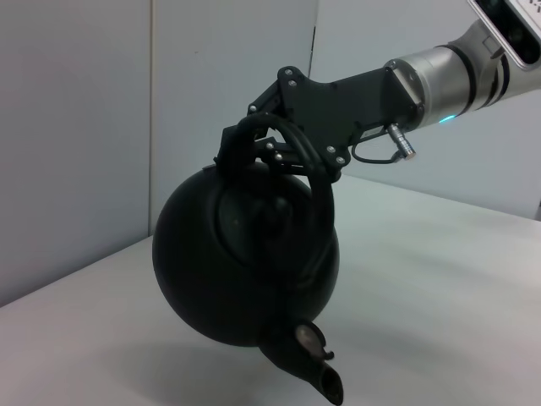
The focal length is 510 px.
(1) is the arched black handle at pixel (319,190) nearer to camera compared to the grey wall at pixel (85,127)
Solution: Yes
(2) The point at (122,138) vs the point at (344,203), which is nearer the lens?
Solution: The point at (122,138)
(3) depth of the point at (147,372)
(Unit: cm)
Solution: Roughly 39.2 centimetres
(4) Kindly provide the distance between the grey wall at pixel (85,127) and the arched black handle at pixel (319,190). (Unit: cm)
Solution: Roughly 29.2 centimetres
